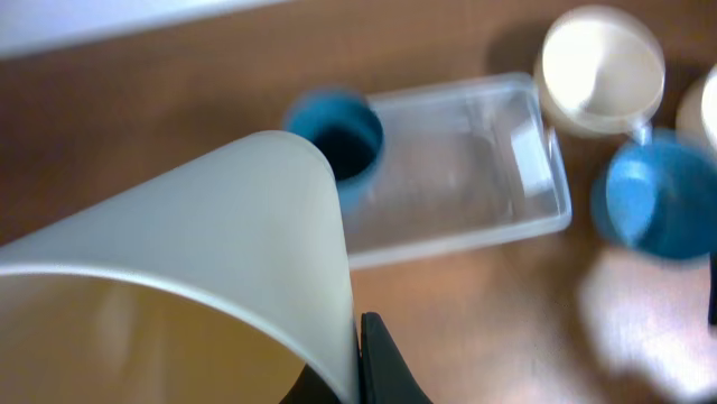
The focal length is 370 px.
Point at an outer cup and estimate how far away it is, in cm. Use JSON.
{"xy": [601, 62], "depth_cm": 55.9}
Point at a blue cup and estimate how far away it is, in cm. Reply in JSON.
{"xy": [332, 118], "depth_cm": 36.4}
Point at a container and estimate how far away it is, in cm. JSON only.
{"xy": [468, 190], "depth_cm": 52.4}
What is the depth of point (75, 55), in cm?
54.9
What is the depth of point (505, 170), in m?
0.531
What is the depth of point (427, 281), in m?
0.498
